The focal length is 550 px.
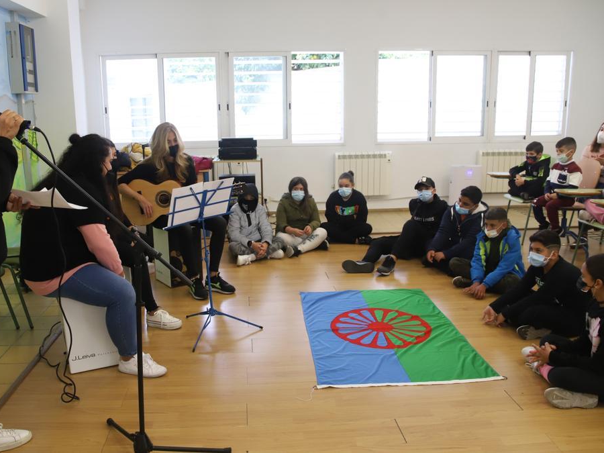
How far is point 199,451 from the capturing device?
91.2 inches

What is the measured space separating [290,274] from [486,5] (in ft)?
15.9

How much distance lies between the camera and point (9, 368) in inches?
121

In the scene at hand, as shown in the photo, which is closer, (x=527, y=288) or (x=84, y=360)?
(x=84, y=360)

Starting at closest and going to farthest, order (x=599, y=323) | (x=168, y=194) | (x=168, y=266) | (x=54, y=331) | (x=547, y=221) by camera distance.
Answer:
1. (x=168, y=266)
2. (x=599, y=323)
3. (x=54, y=331)
4. (x=168, y=194)
5. (x=547, y=221)

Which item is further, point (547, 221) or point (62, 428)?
point (547, 221)

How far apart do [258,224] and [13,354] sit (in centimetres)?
271

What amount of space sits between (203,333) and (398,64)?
517cm

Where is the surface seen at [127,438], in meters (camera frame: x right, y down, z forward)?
(-0.80, 0.97, 2.47)

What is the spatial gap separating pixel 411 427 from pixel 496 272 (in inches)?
79.1

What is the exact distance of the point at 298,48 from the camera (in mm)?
7192

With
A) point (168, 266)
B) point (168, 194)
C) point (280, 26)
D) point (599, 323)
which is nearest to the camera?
point (168, 266)

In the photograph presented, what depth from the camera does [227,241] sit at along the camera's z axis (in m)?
6.18

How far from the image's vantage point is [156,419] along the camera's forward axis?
262 cm

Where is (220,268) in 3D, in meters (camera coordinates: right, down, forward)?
(-0.77, 0.40, 5.14)

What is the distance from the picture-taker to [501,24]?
7474 millimetres

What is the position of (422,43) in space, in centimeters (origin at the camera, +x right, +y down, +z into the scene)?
(159, -243, 739)

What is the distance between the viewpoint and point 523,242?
6042 millimetres

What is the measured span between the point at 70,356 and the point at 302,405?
134 cm

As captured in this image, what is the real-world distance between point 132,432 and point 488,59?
680 cm

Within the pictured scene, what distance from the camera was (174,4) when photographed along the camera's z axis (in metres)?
6.92

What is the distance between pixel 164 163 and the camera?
448 cm

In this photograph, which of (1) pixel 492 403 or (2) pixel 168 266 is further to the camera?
(1) pixel 492 403
